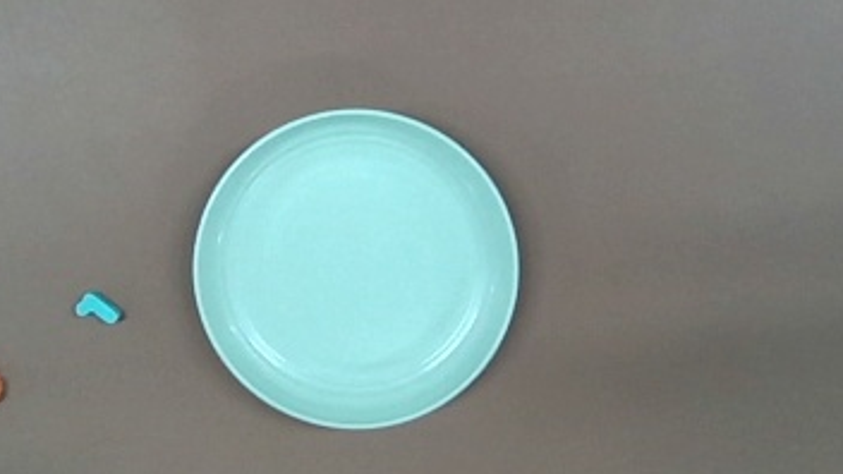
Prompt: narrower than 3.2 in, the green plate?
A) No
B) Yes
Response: A) No

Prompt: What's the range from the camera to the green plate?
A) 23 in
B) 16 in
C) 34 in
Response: A) 23 in

